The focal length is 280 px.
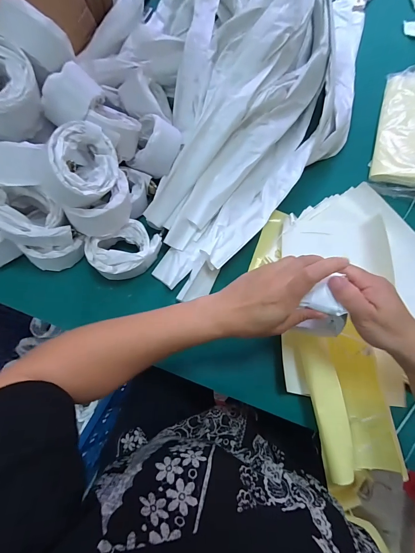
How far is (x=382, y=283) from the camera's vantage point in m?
0.290

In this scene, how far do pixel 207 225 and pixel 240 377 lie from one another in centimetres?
24.3

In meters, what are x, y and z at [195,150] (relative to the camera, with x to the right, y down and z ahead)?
(-0.019, -0.199, 0.448)

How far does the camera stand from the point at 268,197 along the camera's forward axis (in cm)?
47.1

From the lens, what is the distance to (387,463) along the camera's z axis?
34.4 centimetres

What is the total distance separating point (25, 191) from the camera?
0.407 meters

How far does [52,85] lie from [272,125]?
0.331 metres

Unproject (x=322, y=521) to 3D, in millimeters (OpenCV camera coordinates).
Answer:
(94, 200, 231)

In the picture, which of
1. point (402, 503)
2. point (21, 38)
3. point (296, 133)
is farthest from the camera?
point (402, 503)

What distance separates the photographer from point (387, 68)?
2.118 feet

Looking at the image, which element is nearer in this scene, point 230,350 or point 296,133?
point 230,350

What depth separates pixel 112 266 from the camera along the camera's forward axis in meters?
0.420

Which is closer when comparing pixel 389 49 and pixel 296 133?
pixel 296 133

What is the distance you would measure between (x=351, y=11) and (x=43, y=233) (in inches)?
35.24

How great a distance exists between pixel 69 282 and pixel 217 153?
32.0 cm

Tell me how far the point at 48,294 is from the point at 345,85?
0.725 m

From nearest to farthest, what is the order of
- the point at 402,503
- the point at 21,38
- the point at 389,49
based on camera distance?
1. the point at 21,38
2. the point at 389,49
3. the point at 402,503

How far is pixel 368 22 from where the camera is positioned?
70.3 cm

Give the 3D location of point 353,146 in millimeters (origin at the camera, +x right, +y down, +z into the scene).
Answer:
(288, -257, 561)

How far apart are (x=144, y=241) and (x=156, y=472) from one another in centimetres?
30.2

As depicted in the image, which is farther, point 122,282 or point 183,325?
point 122,282

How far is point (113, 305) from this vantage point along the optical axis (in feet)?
1.495

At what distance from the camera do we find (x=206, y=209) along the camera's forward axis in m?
0.459
